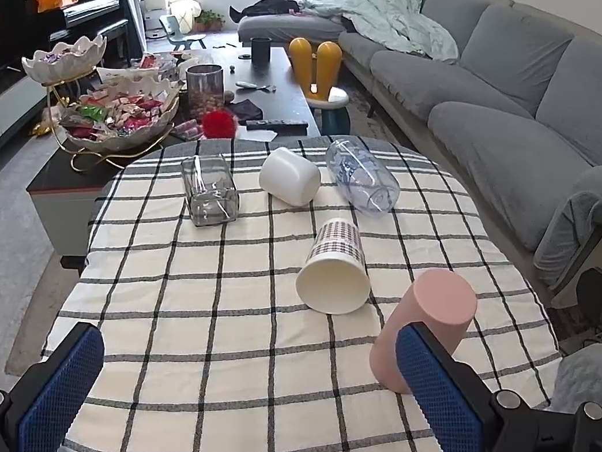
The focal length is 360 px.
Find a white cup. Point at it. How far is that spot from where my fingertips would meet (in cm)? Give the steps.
Where the fingertips would meet: pixel (249, 317), depth ≈ 13.1 cm
White cup: pixel (290, 178), depth ≈ 46.5 cm
Forward = object depth - fingertip depth = 46.5 - 13.1 = 33.4 cm
Right of the fingertips ≈ 5.3 cm
Down from the fingertips ≈ -9.7 cm
Distance = sqrt(forward^2 + right^2 + down^2) = sqrt(33.4^2 + 5.3^2 + (-9.7)^2) = 35.2 cm
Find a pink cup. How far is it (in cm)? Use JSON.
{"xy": [441, 300], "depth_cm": 23.9}
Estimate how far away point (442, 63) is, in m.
1.584
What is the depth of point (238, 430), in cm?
26.6
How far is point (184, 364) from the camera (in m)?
0.316
